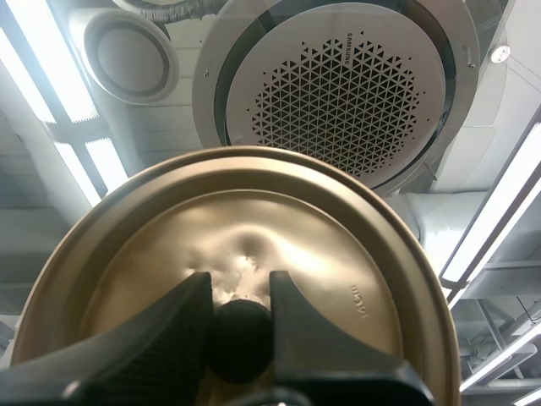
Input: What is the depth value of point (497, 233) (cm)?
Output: I'd say 134.5 centimeters.
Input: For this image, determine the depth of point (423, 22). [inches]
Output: Point (423, 22) sits about 35.4 inches away.
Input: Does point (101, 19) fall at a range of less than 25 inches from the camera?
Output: no
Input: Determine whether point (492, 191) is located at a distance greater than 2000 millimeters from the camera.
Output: no
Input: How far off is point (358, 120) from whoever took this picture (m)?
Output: I'd say 1.091 meters.
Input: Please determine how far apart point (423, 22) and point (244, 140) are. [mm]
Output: It's about 650 millimeters.
